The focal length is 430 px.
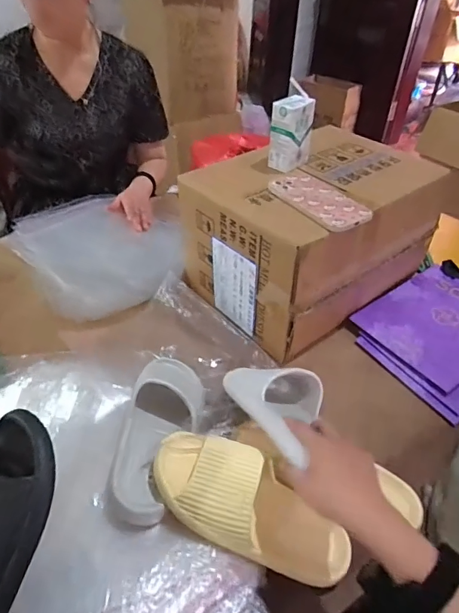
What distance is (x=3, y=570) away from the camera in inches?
13.58

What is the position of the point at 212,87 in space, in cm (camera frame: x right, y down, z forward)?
(-7.2, -92.6, 183.8)

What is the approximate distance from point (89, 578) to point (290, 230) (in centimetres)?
48.0

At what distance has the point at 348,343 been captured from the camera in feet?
2.492

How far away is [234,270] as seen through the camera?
2.327 ft

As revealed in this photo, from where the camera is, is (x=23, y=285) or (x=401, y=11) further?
(x=401, y=11)

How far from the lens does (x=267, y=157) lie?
744 millimetres

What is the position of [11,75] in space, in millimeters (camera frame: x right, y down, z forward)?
(-493, -521, 982)

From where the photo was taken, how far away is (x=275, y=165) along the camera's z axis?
0.728 metres

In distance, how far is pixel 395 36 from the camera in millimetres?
2339

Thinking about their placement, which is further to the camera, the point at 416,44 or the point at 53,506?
the point at 416,44

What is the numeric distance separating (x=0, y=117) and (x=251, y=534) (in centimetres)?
104.7

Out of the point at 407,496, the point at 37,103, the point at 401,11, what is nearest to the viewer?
the point at 407,496

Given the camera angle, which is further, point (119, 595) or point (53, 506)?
point (53, 506)

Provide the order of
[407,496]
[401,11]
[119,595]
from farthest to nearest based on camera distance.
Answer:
[401,11] → [407,496] → [119,595]

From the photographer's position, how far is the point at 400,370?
706 mm

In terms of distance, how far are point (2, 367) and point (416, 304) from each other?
0.695 metres

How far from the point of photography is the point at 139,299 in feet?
2.681

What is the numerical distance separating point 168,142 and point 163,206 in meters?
0.939

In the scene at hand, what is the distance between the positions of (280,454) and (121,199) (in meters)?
0.750

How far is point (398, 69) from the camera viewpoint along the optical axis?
2392 millimetres

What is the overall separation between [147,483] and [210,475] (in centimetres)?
8.0

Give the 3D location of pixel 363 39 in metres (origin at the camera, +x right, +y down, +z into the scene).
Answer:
(0.757, -1.509, 2.464)
